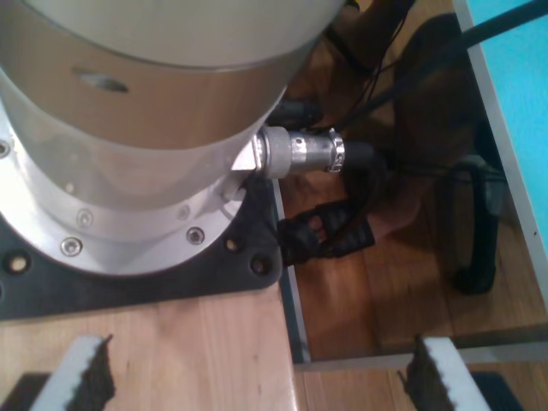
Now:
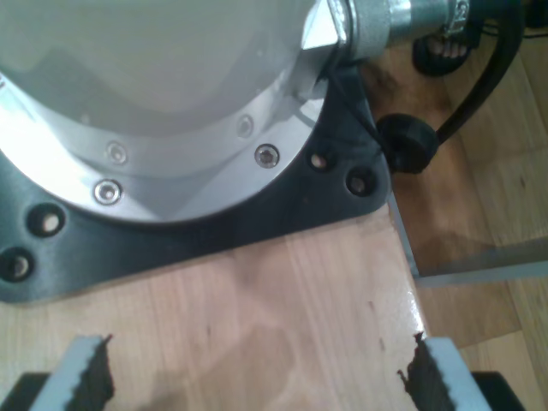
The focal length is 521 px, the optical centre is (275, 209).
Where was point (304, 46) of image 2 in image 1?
[232, 168]
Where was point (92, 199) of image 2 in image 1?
[59, 250]
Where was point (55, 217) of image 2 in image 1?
[23, 260]
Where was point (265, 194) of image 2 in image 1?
[189, 264]
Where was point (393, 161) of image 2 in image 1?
[285, 253]
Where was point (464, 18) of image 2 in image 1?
[341, 164]
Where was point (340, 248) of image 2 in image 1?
[238, 312]
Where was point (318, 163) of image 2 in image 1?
[232, 246]
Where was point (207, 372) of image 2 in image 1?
[122, 396]
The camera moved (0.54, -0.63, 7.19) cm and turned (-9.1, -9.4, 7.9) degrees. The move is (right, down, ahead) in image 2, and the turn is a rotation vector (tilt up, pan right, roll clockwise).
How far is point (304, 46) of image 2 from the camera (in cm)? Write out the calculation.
Same point in image 1: (232, 168)
Lens distortion: small
Corrected for the turn = (232, 168) rotated by (9.1, 9.4, -7.9) degrees = (306, 84)
Disparity in y = 84 - 46 = 38 px
Pixels from centre = 84 - 209 = -125 px
Depth = (focal length * move down - pixels from centre * move ahead) / disparity = (521 * (-0.63) - (-125) * 7.19) / 38 = (-328.23 - (-898.75)) / 38 = 570.52 / 38 = 15.0 cm
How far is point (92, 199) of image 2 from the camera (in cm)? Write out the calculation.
Same point in image 1: (59, 250)
Lens distortion: small
Corrected for the turn = (59, 250) rotated by (9.1, 9.4, -7.9) degrees = (156, 189)
Disparity in x = 156 - 92 = 64 px
Pixels from centre = 156 - 275 = -119 px
Depth = (focal length * move right - pixels from centre * move ahead) / disparity = (521 * 0.54 - (-119) * 7.19) / 64 = (281.34 - (-855.61)) / 64 = 1136.95 / 64 = 17.8 cm
